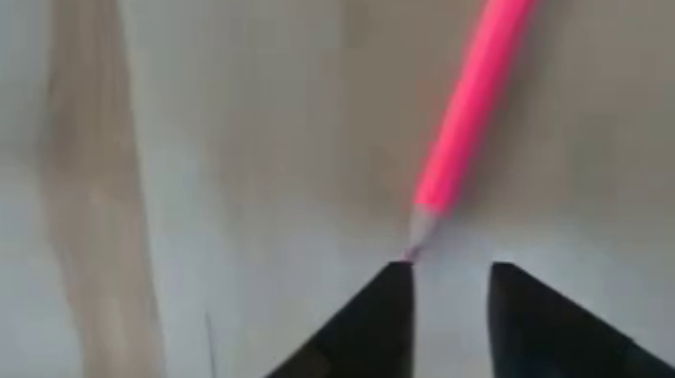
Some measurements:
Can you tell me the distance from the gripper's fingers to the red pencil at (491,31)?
53 millimetres
